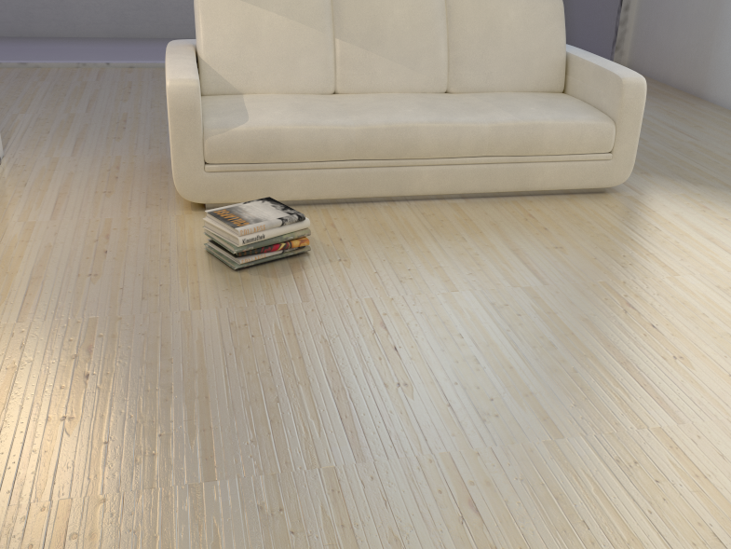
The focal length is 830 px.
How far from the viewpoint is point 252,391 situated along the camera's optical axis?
2.31 metres

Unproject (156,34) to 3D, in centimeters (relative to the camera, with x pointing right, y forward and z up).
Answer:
(-181, 730, 208)

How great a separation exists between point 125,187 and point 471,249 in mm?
1637

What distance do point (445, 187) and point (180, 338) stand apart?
1.64 metres

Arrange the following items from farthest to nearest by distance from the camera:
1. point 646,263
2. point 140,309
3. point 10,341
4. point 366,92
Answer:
point 366,92 → point 646,263 → point 140,309 → point 10,341

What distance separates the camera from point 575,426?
220 cm

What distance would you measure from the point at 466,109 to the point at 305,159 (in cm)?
82

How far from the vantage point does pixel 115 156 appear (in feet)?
14.0

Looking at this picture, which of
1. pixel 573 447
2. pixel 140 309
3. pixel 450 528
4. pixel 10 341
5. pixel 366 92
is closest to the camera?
pixel 450 528

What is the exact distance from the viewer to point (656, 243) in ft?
11.2

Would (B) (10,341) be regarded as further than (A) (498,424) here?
Yes

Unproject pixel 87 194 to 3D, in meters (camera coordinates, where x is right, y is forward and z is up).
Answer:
(-1.23, 3.74, 0.35)

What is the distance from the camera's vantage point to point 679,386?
240cm

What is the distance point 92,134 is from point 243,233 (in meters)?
2.03

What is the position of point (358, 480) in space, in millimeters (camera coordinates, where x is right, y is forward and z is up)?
(-15, 1974, -494)

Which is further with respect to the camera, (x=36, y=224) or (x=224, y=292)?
(x=36, y=224)

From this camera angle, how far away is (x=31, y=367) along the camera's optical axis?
7.88ft

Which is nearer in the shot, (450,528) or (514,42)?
(450,528)

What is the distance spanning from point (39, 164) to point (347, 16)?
1.66m

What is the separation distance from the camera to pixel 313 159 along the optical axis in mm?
3594

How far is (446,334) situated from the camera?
2.65 meters

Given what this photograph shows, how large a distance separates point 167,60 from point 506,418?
2.31 m

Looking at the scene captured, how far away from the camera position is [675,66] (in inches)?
252
